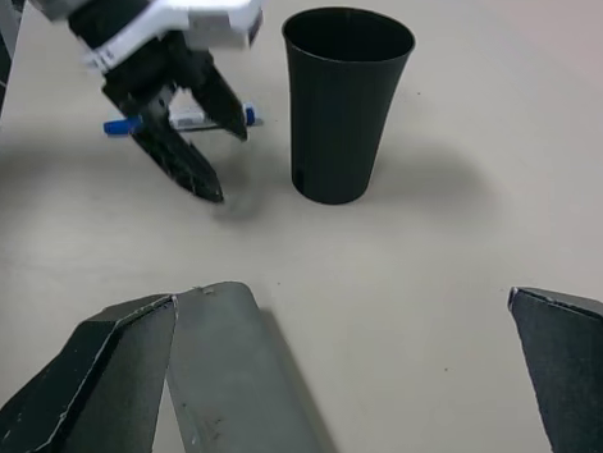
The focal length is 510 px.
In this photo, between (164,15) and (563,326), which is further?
(164,15)

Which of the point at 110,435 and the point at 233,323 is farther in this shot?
the point at 233,323

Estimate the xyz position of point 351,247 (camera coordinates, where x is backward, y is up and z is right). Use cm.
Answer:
(-33.5, -1.4, 3.2)

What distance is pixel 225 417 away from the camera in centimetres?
21.7

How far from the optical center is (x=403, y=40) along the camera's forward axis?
1.055 feet

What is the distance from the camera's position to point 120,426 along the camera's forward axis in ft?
0.234

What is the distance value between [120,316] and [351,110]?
0.246 metres

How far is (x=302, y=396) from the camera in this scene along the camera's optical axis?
25.6cm

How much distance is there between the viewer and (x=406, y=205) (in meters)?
0.368

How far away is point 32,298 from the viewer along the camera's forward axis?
0.936ft

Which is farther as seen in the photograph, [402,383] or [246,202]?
[246,202]

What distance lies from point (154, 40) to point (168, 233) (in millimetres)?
119

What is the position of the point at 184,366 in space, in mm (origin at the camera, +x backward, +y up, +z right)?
(-233, -66, -55)

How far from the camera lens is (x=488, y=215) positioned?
1.208 feet

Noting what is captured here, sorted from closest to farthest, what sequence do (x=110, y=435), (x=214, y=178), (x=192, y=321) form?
(x=110, y=435)
(x=192, y=321)
(x=214, y=178)

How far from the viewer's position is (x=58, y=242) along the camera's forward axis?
0.321m

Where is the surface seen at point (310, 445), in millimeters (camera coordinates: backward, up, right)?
(-217, -97, 4)

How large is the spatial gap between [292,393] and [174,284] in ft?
0.353

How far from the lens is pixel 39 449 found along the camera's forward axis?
0.055 metres

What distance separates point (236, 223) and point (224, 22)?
127 millimetres

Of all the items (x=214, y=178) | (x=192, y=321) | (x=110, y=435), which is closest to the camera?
(x=110, y=435)

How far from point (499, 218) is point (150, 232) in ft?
0.809

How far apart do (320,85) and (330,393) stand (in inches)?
6.80
